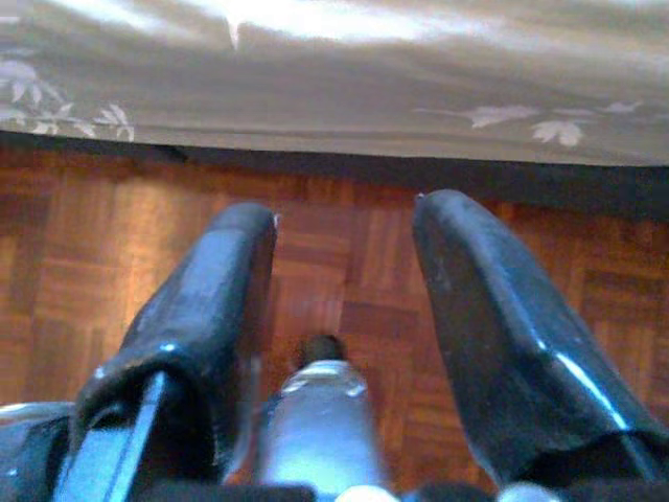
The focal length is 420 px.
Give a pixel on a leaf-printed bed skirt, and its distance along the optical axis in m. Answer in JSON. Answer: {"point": [522, 114], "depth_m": 0.374}
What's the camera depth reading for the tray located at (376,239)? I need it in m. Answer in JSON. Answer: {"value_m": null}
